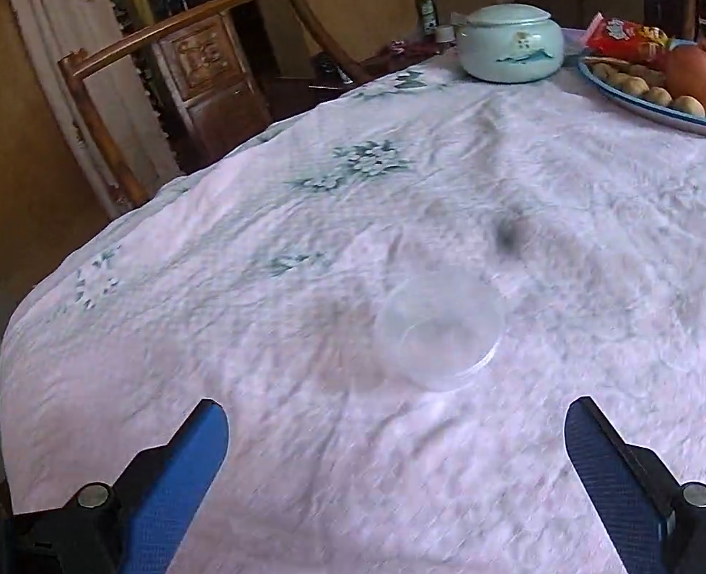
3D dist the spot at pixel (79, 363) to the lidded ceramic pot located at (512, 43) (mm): 528
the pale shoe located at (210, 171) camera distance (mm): No pale shoe visible
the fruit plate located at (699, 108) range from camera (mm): 301
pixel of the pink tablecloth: (649, 296)
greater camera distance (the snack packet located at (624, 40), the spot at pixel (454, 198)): snack packet located at (624, 40)
